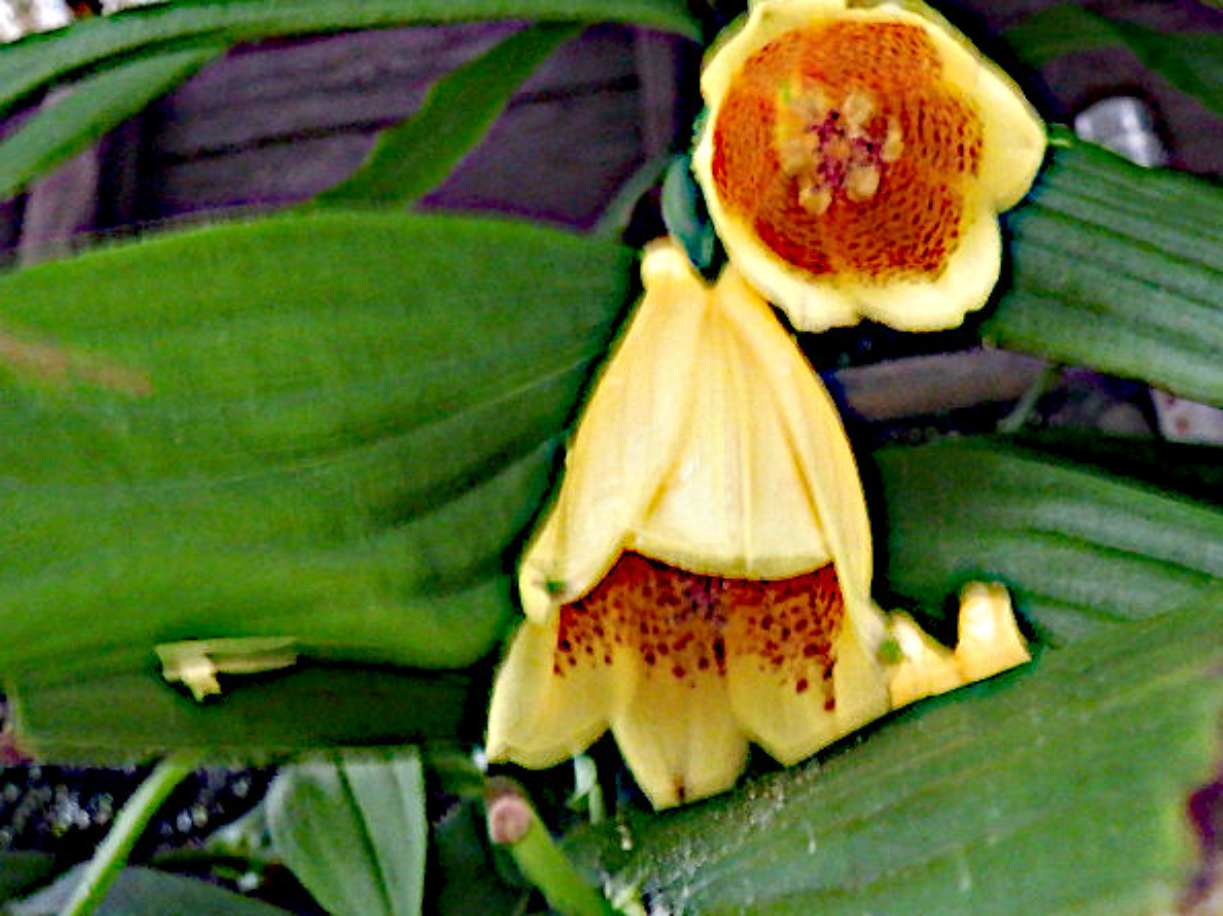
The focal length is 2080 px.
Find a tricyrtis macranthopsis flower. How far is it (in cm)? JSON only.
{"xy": [713, 562], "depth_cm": 14.3}
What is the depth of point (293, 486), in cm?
13.2
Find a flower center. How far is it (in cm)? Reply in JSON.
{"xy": [836, 149], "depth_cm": 18.1}
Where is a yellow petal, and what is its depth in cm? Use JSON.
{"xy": [622, 435], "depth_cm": 14.7}
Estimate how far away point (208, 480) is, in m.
0.129
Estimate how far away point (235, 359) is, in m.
0.133
